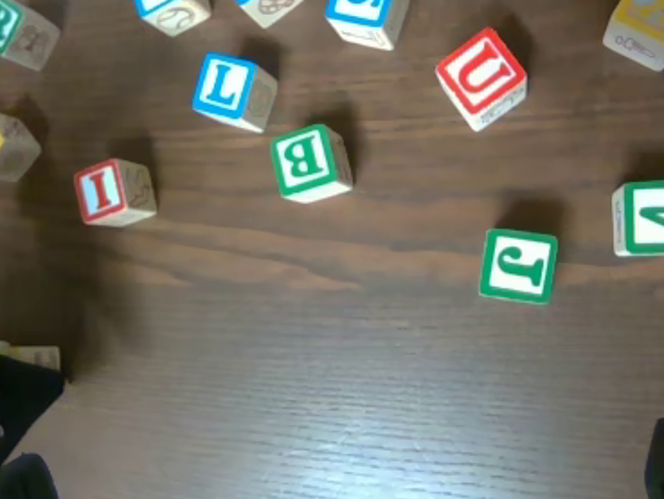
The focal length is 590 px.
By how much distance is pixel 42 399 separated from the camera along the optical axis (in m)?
0.333

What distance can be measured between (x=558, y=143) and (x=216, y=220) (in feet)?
0.610

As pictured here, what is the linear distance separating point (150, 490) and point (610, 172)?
0.308 meters

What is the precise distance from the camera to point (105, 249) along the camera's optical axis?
1.177ft

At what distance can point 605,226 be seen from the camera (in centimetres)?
27.3

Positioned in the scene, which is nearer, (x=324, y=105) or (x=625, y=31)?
(x=625, y=31)

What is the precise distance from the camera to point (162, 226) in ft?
1.137

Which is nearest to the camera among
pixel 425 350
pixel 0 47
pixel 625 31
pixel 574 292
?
pixel 625 31

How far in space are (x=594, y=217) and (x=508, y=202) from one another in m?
0.040

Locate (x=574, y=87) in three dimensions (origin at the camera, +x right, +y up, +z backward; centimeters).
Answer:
(11.5, 7.7, -28.0)

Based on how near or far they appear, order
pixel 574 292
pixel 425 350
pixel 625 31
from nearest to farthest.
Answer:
pixel 625 31
pixel 574 292
pixel 425 350

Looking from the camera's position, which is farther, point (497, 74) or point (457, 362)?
point (457, 362)

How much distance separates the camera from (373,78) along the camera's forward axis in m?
0.310

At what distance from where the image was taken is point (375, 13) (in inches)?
11.00

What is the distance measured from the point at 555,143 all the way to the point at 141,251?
0.238 m

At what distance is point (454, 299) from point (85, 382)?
233 millimetres

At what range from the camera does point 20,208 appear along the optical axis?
380 mm

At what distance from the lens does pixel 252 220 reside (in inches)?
12.94

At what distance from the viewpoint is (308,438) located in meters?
0.314

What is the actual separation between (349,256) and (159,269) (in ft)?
0.386

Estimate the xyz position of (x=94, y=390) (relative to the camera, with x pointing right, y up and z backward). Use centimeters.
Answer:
(-14.8, -8.7, -35.8)

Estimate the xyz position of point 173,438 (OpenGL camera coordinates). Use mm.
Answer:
(-94, -112, -340)

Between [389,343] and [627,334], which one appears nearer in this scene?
[627,334]
